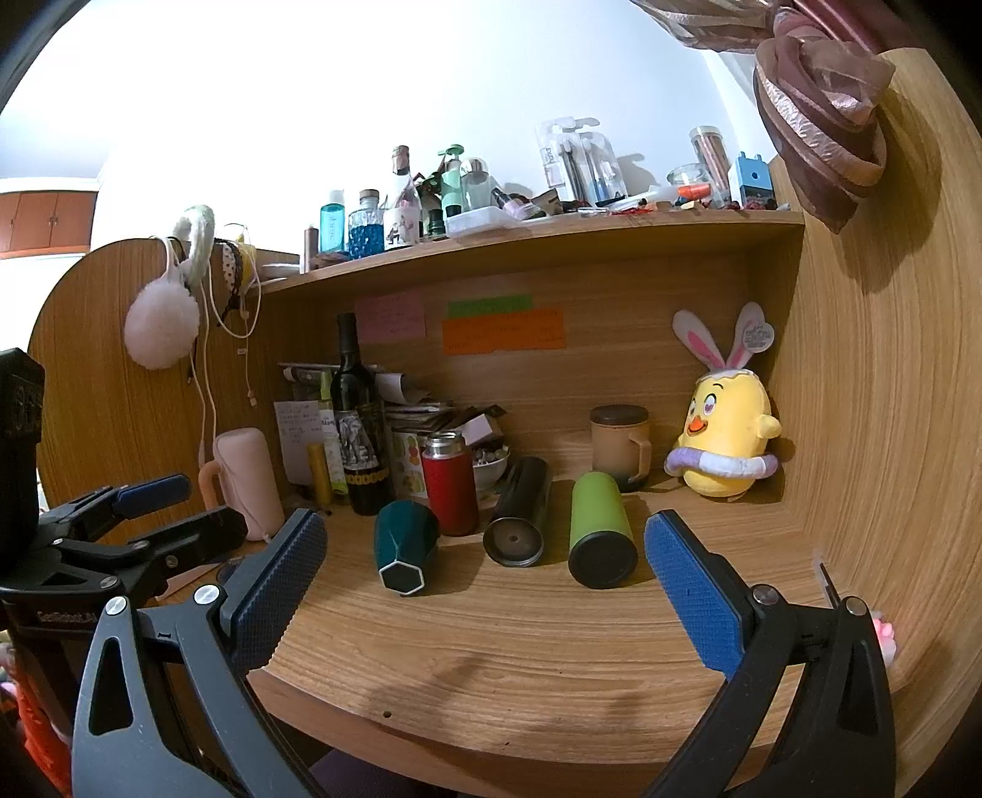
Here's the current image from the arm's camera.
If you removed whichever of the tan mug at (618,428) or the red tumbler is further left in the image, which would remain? the tan mug
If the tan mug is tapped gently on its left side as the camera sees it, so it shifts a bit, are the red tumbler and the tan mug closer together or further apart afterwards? further apart
